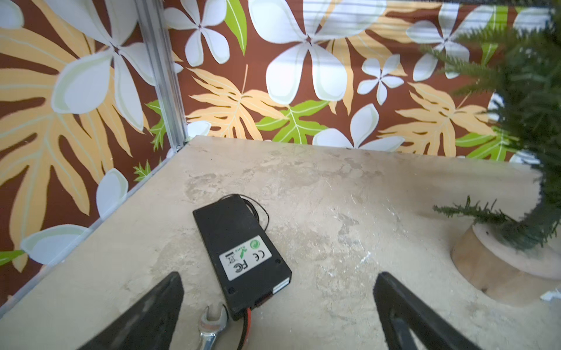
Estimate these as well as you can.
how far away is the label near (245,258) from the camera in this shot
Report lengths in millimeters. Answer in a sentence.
From the viewpoint of this photo, the label near (245,258) is 214 millimeters away.
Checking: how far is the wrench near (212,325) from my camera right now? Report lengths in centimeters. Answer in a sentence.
The distance between the lens and the wrench near (212,325) is 17.8 centimeters.
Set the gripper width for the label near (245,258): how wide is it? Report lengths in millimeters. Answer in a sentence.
For the label near (245,258), the width is 28 millimeters.
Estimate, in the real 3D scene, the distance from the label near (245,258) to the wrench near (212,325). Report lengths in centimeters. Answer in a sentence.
The label near (245,258) and the wrench near (212,325) are 6.0 centimeters apart.
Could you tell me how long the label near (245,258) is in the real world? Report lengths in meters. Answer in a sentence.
The actual length of the label near (245,258) is close to 0.049 meters.
